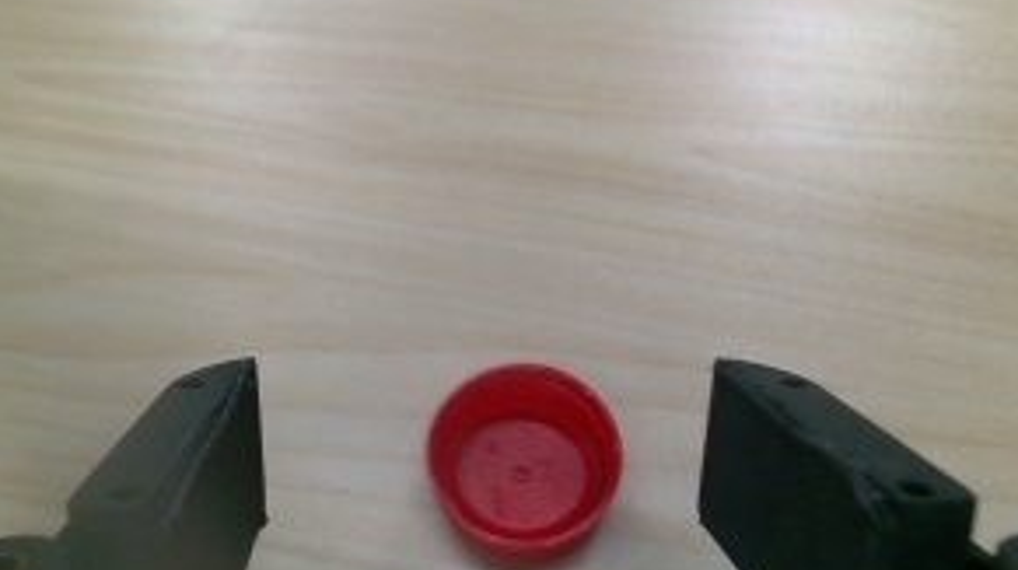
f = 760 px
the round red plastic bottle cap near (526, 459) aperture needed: 3.3 cm.
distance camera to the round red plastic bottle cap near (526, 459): 13.8 cm.
